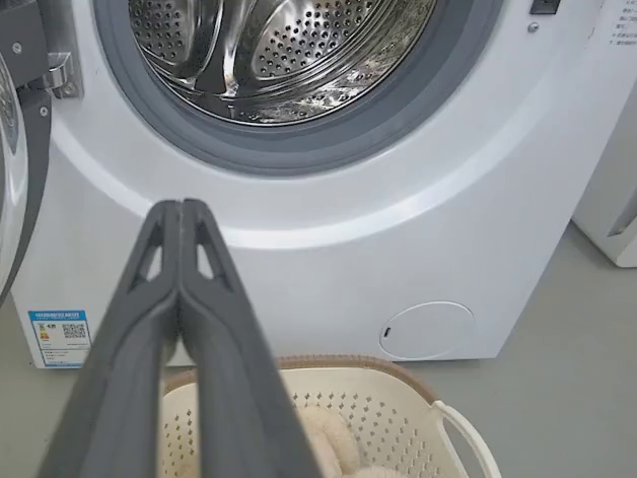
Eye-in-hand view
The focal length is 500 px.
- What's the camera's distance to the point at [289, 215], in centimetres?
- 53.4 centimetres
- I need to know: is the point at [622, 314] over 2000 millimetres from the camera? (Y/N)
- N
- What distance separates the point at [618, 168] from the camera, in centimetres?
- 92.1 centimetres
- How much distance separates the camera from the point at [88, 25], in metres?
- 0.366 metres
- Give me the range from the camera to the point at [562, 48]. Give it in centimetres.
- 47.3 centimetres
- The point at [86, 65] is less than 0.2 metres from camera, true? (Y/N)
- N
